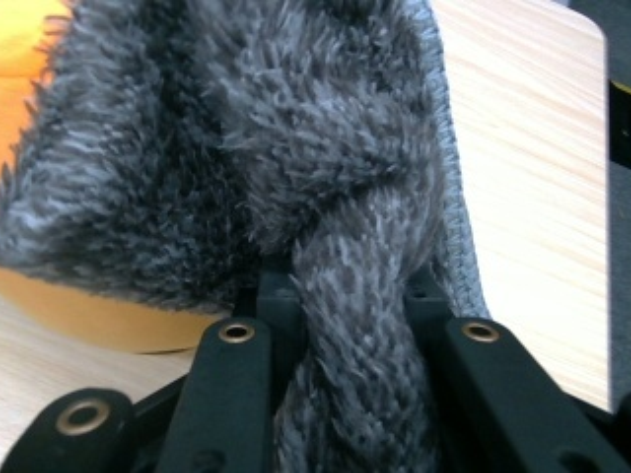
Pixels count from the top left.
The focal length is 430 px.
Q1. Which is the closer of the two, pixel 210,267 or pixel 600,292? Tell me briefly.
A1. Should be pixel 210,267.

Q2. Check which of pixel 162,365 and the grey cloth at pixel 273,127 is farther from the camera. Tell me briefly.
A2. My answer is pixel 162,365.

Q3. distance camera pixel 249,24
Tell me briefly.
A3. Maybe 2.9 in.

